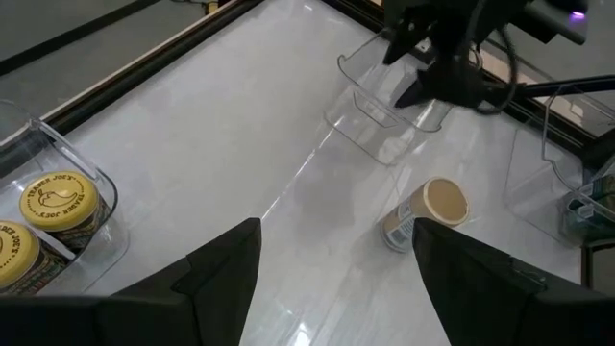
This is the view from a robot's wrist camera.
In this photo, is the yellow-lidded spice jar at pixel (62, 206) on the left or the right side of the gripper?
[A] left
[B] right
A
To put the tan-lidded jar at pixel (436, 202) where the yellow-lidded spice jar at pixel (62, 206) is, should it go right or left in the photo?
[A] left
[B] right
A
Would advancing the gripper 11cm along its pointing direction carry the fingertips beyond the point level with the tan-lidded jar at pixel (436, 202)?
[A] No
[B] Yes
A
